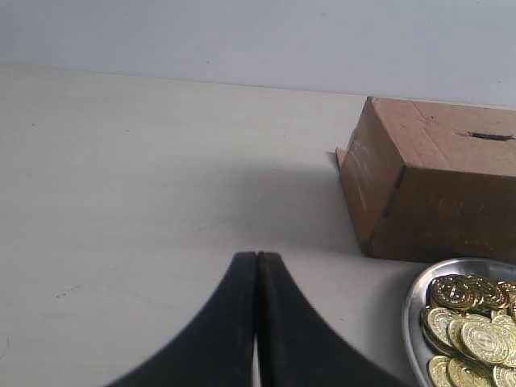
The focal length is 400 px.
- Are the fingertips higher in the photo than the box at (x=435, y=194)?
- no
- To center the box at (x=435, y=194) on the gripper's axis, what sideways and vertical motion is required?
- 14.3 cm to the right and 5.6 cm down
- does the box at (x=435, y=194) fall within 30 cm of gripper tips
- yes
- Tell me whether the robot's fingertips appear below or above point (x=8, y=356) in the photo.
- above
